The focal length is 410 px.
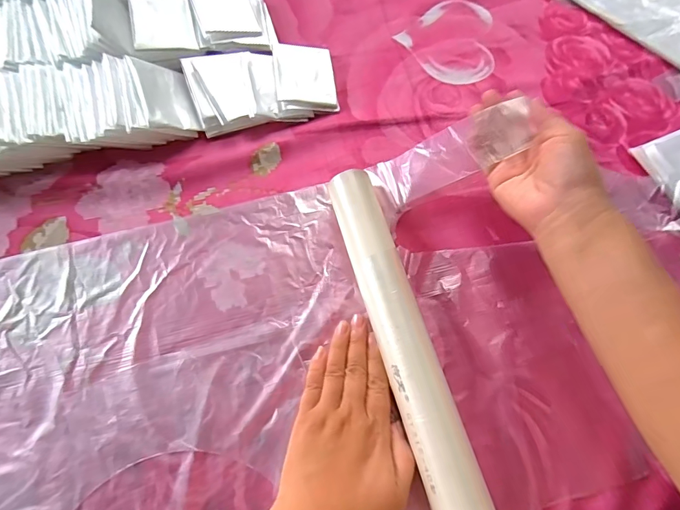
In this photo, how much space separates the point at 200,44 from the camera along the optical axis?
43.1 centimetres

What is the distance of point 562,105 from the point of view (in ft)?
1.365

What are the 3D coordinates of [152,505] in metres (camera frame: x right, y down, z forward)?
(-0.134, 0.179, 0.290)

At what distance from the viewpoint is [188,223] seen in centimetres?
37.7

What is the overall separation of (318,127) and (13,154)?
11.01 inches

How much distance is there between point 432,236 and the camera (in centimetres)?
36.9

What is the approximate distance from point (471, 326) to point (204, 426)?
0.733ft

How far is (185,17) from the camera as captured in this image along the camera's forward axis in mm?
441

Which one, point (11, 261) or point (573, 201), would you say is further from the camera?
point (11, 261)

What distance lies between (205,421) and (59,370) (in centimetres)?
12.8

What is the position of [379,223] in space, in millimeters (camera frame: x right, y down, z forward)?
(33, -26, 342)

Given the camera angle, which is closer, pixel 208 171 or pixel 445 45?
pixel 208 171

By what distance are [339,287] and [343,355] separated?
5.9cm

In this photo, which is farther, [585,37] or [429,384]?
[585,37]

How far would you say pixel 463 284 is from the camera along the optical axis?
348 mm

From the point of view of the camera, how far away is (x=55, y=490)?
29.3 cm

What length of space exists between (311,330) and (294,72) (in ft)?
0.879

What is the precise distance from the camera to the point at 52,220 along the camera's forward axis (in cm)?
37.4

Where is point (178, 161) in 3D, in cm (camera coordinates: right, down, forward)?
(-15.7, -9.1, 39.5)

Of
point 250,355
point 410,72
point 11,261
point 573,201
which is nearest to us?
point 573,201

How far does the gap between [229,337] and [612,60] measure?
48.3cm

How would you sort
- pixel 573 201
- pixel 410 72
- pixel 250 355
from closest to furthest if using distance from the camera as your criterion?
pixel 573 201
pixel 250 355
pixel 410 72

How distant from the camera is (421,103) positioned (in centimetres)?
42.3
